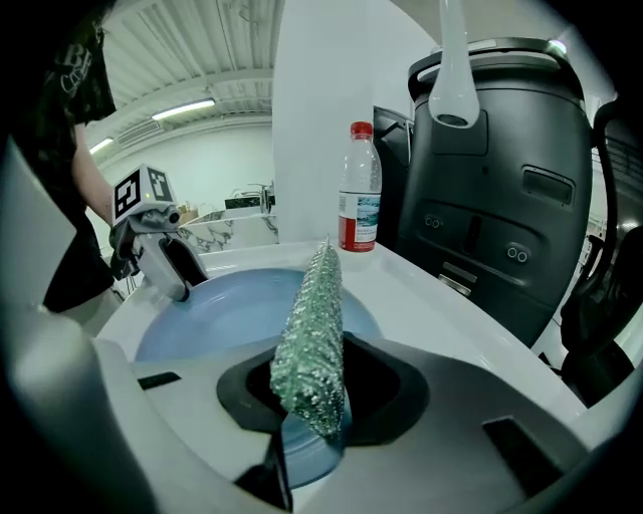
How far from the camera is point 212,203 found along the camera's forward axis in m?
3.116

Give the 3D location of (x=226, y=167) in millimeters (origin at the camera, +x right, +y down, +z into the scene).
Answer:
(-2271, -2138, 2901)

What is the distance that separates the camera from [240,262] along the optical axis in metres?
0.271

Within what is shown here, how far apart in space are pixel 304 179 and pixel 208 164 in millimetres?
4112

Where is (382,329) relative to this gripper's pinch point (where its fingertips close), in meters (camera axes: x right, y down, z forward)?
(0.073, 0.027, 0.048)

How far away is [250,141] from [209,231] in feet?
11.969

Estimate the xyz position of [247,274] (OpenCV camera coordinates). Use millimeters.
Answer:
(-121, 27, 227)

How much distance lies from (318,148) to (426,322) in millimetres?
377

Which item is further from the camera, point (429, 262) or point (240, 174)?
point (240, 174)

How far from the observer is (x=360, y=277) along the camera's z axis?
237mm

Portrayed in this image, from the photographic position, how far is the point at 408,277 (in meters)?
0.211

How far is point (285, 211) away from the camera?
33.9 cm

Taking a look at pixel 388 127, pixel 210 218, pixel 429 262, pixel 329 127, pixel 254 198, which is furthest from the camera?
pixel 254 198

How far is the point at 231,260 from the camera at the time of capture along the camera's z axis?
271 mm

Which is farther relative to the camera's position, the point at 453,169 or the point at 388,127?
the point at 388,127

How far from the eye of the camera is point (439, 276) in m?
0.375

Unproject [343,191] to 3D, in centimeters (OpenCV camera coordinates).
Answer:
(2.9, -9.9, 21.3)

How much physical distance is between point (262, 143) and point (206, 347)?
4.131 m

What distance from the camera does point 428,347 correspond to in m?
0.124

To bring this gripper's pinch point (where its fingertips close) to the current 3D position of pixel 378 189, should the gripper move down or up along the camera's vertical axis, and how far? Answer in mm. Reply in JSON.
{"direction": "up", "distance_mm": 151}

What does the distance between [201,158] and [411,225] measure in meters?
4.415

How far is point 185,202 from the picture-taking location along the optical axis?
2.860m

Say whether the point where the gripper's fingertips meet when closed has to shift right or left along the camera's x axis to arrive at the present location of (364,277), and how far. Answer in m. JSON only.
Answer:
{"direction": "right", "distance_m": 0.072}

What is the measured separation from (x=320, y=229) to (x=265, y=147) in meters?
3.852

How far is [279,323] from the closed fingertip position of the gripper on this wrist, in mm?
99

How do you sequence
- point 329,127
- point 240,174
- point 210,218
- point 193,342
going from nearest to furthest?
1. point 193,342
2. point 329,127
3. point 210,218
4. point 240,174
